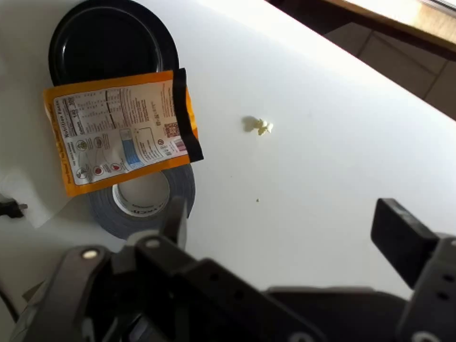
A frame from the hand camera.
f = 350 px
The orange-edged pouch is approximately 13 centimetres in width.
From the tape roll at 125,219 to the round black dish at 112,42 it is 24 centimetres.
